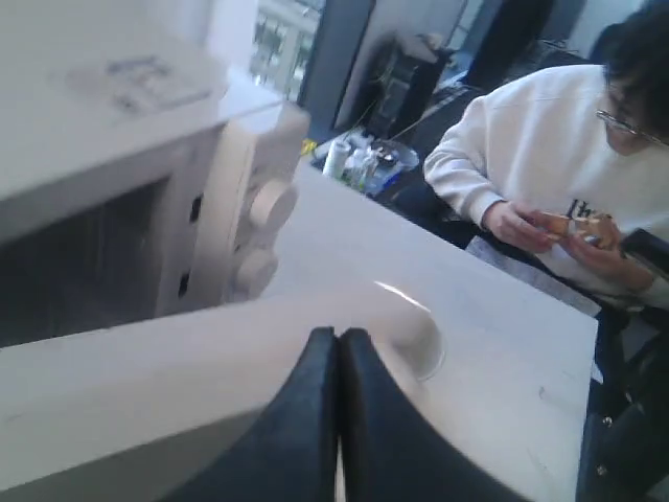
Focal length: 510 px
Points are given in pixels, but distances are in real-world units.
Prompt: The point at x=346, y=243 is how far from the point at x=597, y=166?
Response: 15.6 inches

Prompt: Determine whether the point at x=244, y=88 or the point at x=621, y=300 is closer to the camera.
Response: The point at x=244, y=88

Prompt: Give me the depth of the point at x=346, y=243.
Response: 29.8 inches

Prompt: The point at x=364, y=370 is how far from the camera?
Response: 3.7 inches

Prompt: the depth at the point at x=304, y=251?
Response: 28.3 inches

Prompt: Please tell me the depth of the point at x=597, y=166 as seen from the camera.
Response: 30.8 inches

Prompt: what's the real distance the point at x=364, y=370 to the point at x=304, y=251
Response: 24.7 inches

